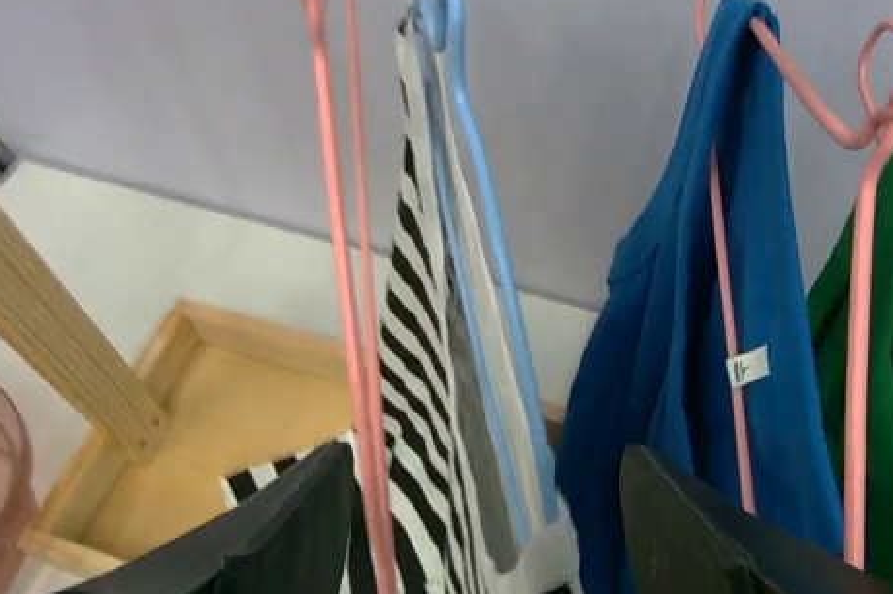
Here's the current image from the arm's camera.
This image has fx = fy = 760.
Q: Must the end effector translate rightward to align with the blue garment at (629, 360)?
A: Yes
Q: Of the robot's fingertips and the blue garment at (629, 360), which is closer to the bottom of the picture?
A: The robot's fingertips
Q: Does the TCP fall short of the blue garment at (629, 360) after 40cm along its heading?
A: No
